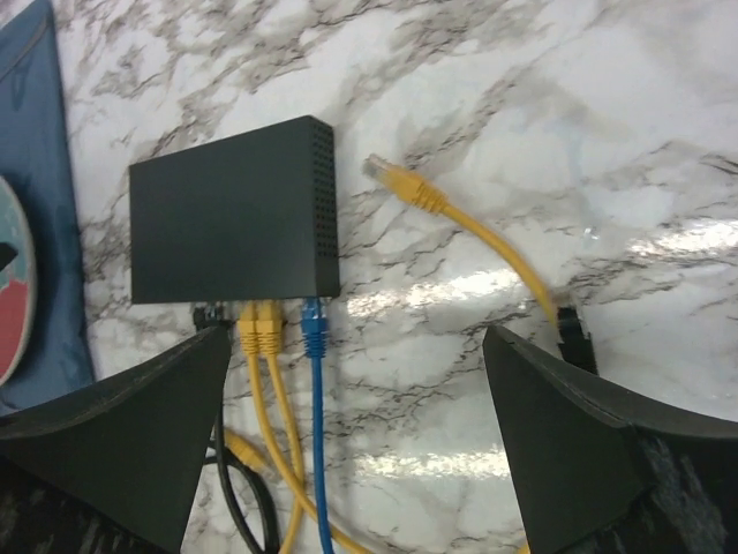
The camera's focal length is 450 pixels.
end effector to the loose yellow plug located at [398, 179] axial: 9.3 cm
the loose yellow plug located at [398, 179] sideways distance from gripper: right 1.9 cm
